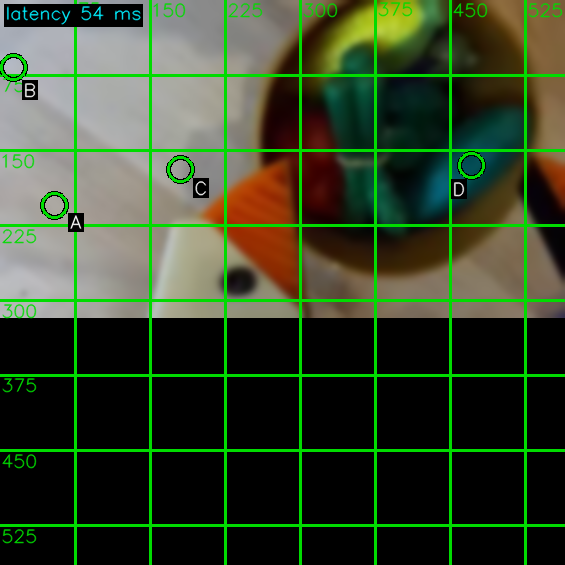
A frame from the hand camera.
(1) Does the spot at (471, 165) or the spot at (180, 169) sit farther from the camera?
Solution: spot at (180, 169)
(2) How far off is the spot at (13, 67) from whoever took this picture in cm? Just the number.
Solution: 28
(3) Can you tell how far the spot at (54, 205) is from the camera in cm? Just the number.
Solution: 29
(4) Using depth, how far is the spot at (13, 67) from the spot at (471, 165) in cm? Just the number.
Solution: 26
